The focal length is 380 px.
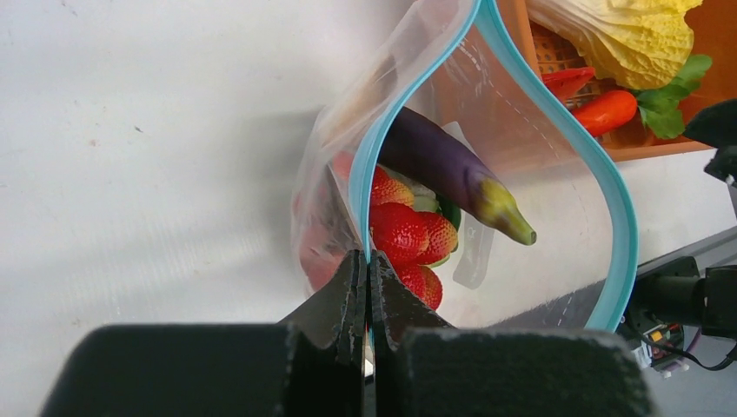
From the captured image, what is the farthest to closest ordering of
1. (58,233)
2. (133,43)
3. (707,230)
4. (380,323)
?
(707,230), (133,43), (58,233), (380,323)

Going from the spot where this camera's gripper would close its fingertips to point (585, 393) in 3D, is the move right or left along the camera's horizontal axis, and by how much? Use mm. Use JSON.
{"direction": "right", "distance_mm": 19}

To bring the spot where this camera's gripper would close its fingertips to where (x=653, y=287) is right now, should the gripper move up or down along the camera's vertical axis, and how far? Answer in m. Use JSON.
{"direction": "down", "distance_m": 0.080}

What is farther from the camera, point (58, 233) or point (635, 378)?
point (58, 233)

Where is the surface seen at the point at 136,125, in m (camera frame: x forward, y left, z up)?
(0.329, 0.207, 0.080)

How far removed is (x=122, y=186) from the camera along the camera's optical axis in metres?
0.320

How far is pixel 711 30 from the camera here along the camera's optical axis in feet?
1.564

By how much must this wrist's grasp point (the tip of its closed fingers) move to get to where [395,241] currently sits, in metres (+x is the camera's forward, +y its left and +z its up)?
(0.058, -0.015, 0.004)

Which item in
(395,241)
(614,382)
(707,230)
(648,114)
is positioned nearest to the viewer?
(614,382)

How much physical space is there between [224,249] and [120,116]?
147 millimetres

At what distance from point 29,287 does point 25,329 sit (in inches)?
1.24

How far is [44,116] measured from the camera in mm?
308

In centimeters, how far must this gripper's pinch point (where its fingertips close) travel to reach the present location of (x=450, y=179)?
9.3

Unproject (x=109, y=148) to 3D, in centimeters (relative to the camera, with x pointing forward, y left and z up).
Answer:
(32.0, 22.4, 5.9)

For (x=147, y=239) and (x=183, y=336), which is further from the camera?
(x=147, y=239)

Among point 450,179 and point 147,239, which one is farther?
point 147,239

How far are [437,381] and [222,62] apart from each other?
0.395m

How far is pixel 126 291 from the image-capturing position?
31.2 cm

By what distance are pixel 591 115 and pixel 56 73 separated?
0.539 meters

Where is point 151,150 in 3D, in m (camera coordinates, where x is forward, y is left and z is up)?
(0.330, 0.193, 0.058)

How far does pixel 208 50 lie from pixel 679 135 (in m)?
0.568

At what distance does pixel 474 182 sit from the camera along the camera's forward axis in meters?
0.214

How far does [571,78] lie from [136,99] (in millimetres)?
434

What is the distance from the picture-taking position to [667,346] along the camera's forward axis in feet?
1.709

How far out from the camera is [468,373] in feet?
0.104

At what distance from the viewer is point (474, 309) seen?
1.340 feet

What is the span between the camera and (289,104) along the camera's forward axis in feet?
1.235
